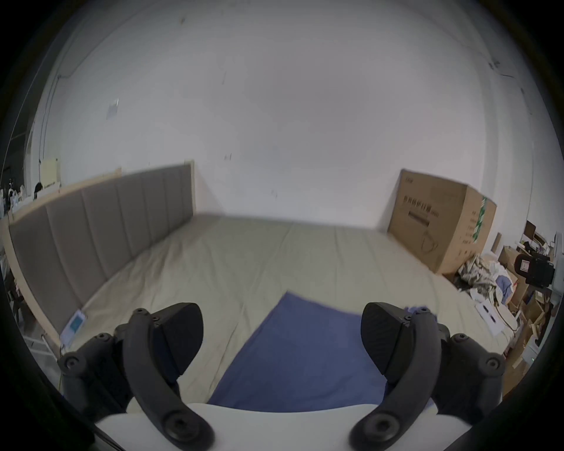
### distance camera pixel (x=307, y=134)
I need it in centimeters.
95 cm

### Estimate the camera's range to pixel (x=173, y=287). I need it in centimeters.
45 cm

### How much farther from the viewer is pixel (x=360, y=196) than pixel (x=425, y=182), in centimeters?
34 cm

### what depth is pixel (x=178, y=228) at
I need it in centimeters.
87 cm

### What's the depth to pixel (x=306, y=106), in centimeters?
88 cm

